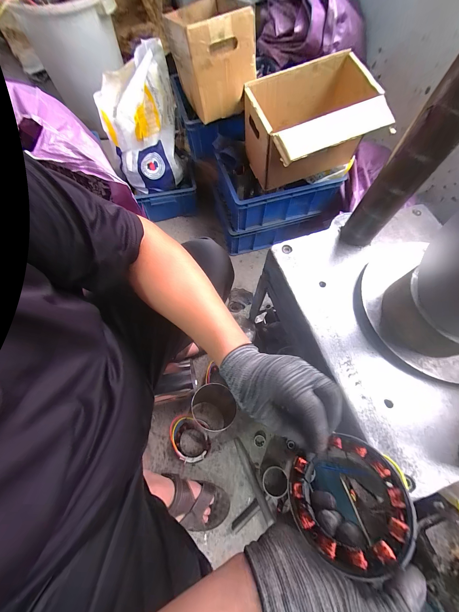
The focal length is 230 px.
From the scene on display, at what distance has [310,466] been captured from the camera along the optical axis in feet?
0.903

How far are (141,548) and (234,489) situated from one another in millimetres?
444

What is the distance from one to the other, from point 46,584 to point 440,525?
572 millimetres

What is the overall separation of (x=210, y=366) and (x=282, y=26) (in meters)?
1.193

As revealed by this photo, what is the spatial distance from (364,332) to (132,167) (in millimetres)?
955

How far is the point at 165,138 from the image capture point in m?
0.826

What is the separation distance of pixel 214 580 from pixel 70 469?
0.589 feet

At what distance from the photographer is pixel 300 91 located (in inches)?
26.33

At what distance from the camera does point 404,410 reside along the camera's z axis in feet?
1.195

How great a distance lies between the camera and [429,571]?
364 mm

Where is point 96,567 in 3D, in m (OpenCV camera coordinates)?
(-0.169, 0.331, 0.290)

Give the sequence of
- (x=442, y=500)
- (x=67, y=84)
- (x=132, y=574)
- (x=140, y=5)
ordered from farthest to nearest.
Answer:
(x=140, y=5), (x=67, y=84), (x=442, y=500), (x=132, y=574)

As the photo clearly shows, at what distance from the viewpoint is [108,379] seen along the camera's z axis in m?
0.300

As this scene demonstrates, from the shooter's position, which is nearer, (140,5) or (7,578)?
(7,578)

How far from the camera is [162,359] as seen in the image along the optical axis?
0.449 meters

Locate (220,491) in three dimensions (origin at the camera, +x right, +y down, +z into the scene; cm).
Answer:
(-2.5, 53.7, 66.4)

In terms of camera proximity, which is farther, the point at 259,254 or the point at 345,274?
the point at 259,254

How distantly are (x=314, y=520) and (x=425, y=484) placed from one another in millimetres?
214

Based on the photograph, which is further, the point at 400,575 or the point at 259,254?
the point at 259,254

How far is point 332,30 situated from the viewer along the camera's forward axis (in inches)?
29.09

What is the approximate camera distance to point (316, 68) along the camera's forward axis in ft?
2.089

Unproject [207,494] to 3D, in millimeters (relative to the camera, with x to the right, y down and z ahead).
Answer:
(-62, 534, 650)

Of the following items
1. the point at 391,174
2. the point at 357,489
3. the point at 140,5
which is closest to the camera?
the point at 391,174
